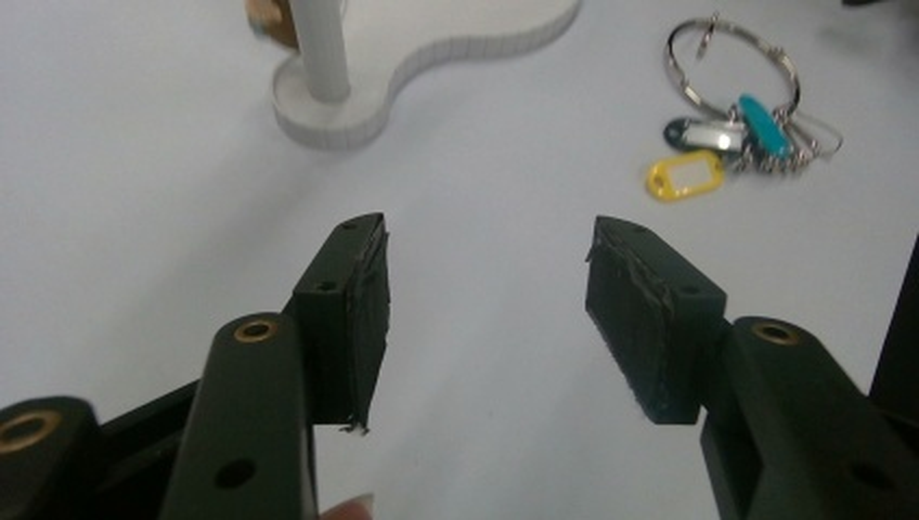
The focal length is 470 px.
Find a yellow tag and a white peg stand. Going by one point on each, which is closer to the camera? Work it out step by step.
Yellow tag: at (688, 174), depth ≈ 25.0 cm
White peg stand: at (339, 83), depth ≈ 22.7 cm
Compare the depths: 22.7 < 25.0
Answer: white peg stand
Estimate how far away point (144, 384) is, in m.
0.182
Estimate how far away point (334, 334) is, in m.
0.079
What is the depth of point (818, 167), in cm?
27.1
